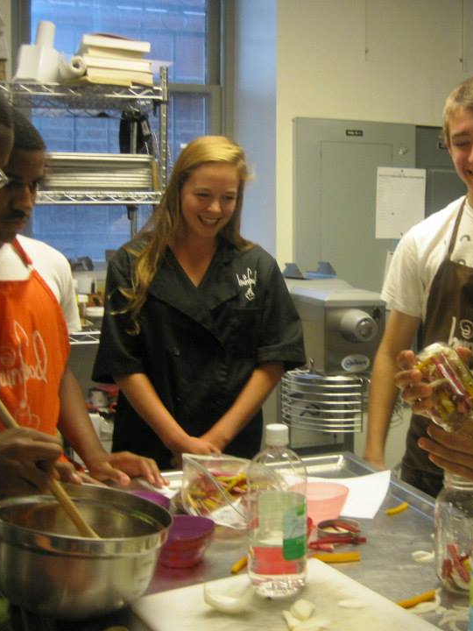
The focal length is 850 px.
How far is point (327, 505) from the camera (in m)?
1.537
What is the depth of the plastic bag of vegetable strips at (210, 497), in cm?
152.8
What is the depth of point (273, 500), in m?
1.224
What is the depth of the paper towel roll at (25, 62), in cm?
331.8
